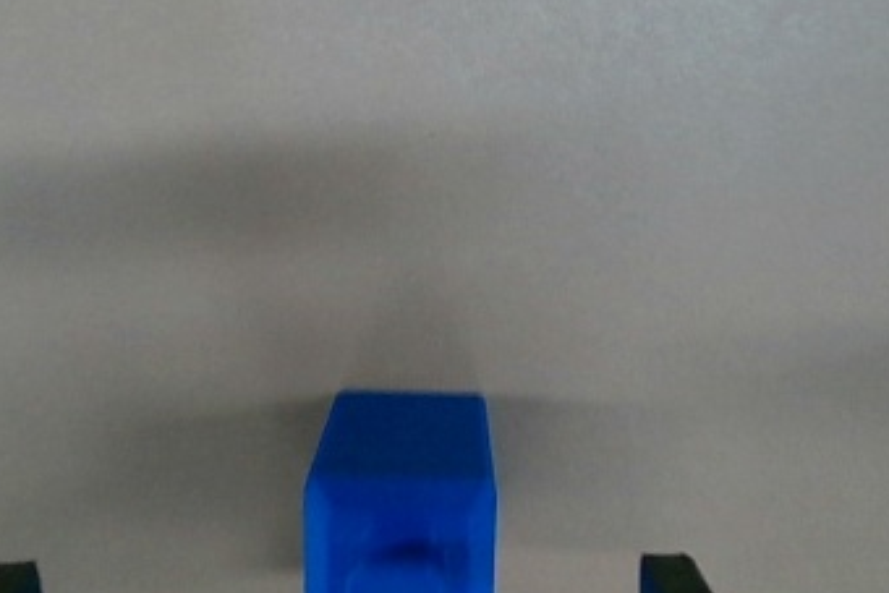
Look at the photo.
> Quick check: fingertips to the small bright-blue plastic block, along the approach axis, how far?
about 3.0 in
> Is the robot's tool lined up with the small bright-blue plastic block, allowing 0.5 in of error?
no
